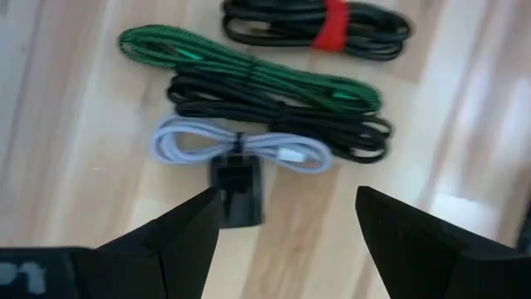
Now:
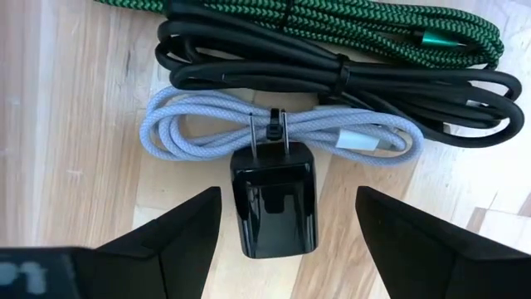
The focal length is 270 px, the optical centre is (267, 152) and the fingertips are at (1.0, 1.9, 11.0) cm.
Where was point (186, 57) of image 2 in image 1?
[185, 96]
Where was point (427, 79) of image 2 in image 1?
[335, 118]
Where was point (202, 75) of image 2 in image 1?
[195, 108]
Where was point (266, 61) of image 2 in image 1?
[235, 102]
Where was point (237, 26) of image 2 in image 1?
[218, 81]
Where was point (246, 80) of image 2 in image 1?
[222, 112]
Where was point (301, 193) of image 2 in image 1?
[253, 185]
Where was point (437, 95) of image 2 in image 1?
[341, 129]
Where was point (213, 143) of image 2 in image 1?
[198, 152]
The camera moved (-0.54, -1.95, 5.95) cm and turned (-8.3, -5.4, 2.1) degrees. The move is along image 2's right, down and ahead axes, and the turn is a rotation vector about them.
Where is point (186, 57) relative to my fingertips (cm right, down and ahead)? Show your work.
Match in image 1: (185, 96)
Lens distortion: small
With the camera's turn undone = (185, 96) rotated by (8.3, 5.4, -2.1) degrees = (207, 58)
Shift in x = 207 - 186 = 21 px
Pixels from centre = 207 - 267 = -60 px
Depth = (focal length * move right - pixels from centre * move ahead) / shift = (270 * (-0.54) - (-60) * 5.95) / 21 = (-145.8 - (-357)) / 21 = 211.2 / 21 = 10.1 cm
Right of the camera = (x - centre x) * depth / focal length = (186 - 267) * 10.1 / 270 = -3.0 cm
Down from the camera = (y - centre y) * depth / focal length = (57 - 152) * 10.1 / 270 = -3.6 cm
Offset = (right, down, depth) - fingertips = (-3.0, -3.6, 10.1) - (1.0, 1.9, 11.0) = (-4.0, -5.5, -0.9) cm
Is that point where the fingertips would close? no
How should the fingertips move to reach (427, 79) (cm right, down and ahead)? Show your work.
Match in image 1: (335, 118)
Lens distortion: small
With the camera's turn undone = (335, 118) rotated by (8.3, 5.4, -2.1) degrees = (363, 72)
Shift in x = 363 - 427 = -64 px
Pixels from centre = 363 - 267 = 96 px
Depth = (focal length * move right - pixels from centre * move ahead) / shift = (270 * (-0.54) - 96 * 5.95) / (-64) = (-145.8 - 571.2) / (-64) = -717 / (-64) = 11.2 cm
Right of the camera = (x - centre x) * depth / focal length = (427 - 267) * 11.2 / 270 = 6.6 cm
Down from the camera = (y - centre y) * depth / focal length = (79 - 152) * 11.2 / 270 = -3.0 cm
Offset = (right, down, depth) - fingertips = (6.6, -3.0, 11.2) - (1.0, 1.9, 11.0) = (5.6, -4.9, 0.2) cm
Is that point where the fingertips would close? no
